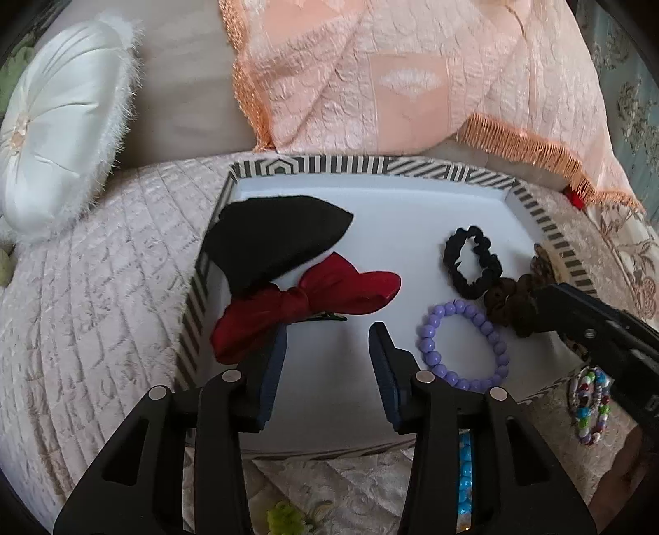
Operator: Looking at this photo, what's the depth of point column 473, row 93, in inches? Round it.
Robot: 8 in
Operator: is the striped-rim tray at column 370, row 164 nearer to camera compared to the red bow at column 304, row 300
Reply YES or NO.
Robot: NO
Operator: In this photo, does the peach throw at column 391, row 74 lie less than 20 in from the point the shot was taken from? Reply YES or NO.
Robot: YES
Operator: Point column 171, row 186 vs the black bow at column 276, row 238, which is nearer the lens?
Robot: The black bow at column 276, row 238
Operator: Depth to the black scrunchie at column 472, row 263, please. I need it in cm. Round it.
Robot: 17 cm
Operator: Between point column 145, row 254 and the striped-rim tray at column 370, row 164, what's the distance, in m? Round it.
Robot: 0.21 m
